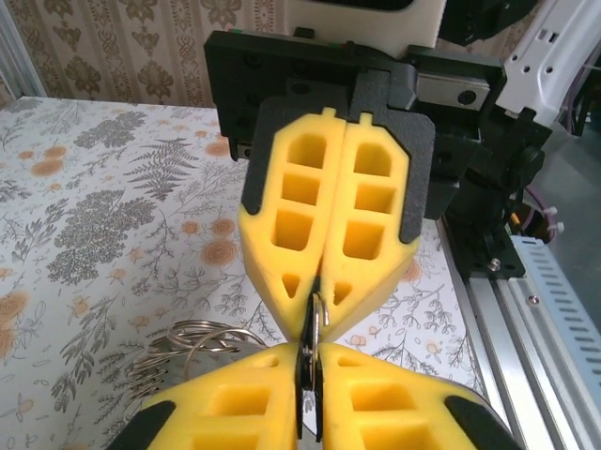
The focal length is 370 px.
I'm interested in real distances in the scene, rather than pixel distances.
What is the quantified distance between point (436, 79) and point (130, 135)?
1.861 feet

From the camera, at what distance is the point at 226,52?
0.390 feet

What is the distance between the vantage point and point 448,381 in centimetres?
31.1

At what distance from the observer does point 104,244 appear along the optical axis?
16.10 inches

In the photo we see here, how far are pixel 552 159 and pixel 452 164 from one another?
1.837ft

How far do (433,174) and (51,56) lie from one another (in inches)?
31.61

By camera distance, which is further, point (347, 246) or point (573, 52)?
point (573, 52)

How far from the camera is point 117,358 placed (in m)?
0.313

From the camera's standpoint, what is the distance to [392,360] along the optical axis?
12.70 inches

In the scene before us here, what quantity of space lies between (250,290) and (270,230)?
0.929 feet

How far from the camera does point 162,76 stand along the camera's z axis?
68.9cm

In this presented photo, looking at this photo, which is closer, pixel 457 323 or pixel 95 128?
pixel 457 323

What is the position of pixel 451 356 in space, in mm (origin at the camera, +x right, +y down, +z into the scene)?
(133, 118, 327)

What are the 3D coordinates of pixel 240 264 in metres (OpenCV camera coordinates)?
(-0.068, 0.043, 0.396)

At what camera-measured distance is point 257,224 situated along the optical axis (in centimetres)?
10.0

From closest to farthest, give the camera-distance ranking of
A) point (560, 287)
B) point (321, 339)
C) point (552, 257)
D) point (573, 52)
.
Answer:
point (321, 339) < point (573, 52) < point (560, 287) < point (552, 257)

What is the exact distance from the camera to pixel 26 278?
1.213 ft

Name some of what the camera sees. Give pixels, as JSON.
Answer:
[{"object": "keyring", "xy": [317, 323]}]
